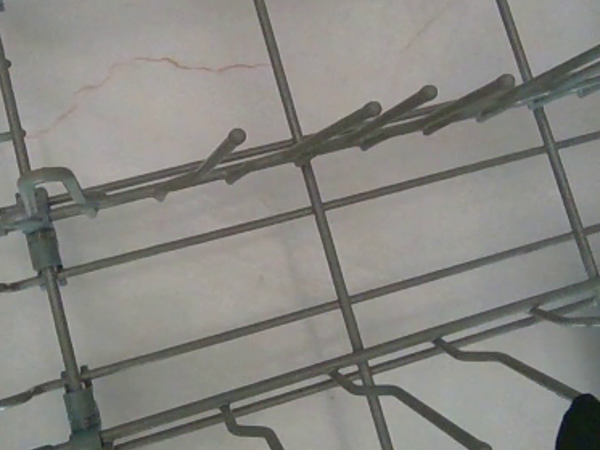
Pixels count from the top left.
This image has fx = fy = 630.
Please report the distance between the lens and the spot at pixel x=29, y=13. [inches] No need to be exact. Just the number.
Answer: 11
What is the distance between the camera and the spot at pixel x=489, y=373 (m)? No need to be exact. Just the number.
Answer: 0.30
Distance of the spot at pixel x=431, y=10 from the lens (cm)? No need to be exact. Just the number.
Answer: 32
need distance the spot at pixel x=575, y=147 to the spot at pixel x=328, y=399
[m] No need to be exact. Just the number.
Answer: 0.18
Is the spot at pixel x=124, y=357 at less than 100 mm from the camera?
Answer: no
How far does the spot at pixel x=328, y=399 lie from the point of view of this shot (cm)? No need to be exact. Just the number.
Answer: 28
